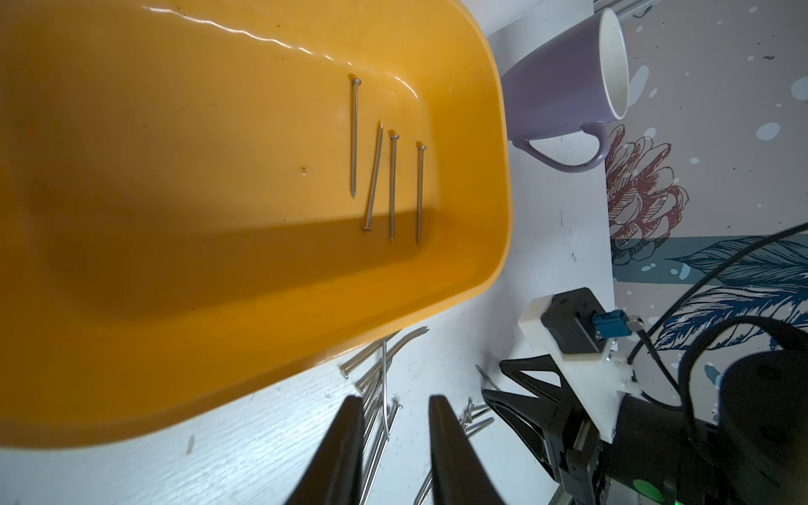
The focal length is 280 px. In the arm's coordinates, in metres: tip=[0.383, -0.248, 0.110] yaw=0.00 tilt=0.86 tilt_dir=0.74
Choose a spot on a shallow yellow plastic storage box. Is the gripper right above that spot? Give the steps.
Shallow yellow plastic storage box: pixel (195, 270)
Spot straight below the gripper: (296, 347)
Error right in the picture ≈ -0.051 m
Error up in the picture ≈ 0.043 m
Picture right, in the arm's axes = (cos(yaw), sin(yaw)) = (cos(0.00), sin(0.00)) = (1.000, 0.000)
Picture up, in the arm's axes = (-sin(yaw), cos(yaw)) = (0.000, 1.000)
Move = error right × picture right + error up × picture up = -0.051 × (1.000, 0.000) + 0.043 × (0.000, 1.000) = (-0.051, 0.043) m
Target = tip + move = (0.383, -0.248) + (-0.051, 0.043) = (0.332, -0.205) m
Distance to move = √((-0.051)² + 0.043²) = 0.067 m
Lined up (within 0.02 m)? 0.067 ≥ 0.02, so no
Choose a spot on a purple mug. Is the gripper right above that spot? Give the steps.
Purple mug: pixel (565, 88)
Spot straight below the gripper: (296, 347)
Error right in the picture ≈ 0.187 m
Error up in the picture ≈ 0.182 m
Picture right, in the arm's axes = (cos(yaw), sin(yaw)) = (cos(0.00), sin(0.00)) = (1.000, 0.000)
Picture up, in the arm's axes = (-sin(yaw), cos(yaw)) = (0.000, 1.000)
Move = error right × picture right + error up × picture up = 0.187 × (1.000, 0.000) + 0.182 × (0.000, 1.000) = (0.187, 0.182) m
Target = tip + move = (0.383, -0.248) + (0.187, 0.182) = (0.570, -0.066) m
Distance to move = √(0.187² + 0.182²) = 0.261 m
Lined up (within 0.02 m)? 0.261 ≥ 0.02, so no
